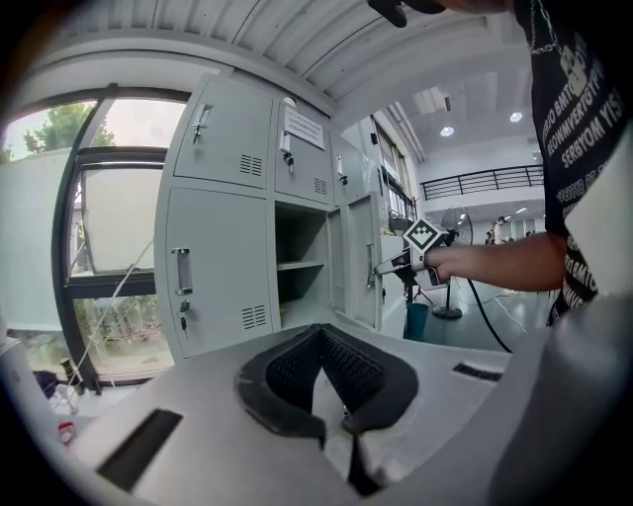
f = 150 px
* **range to the spot at (273,181):** 449 millimetres
* **depth gap the spot at (406,147) vs the spot at (358,125):** 2732 millimetres
* **far object the spot at (416,157) vs the spot at (220,151):** the spot at (416,157)
* **the spot at (217,163) depth:** 328 millimetres
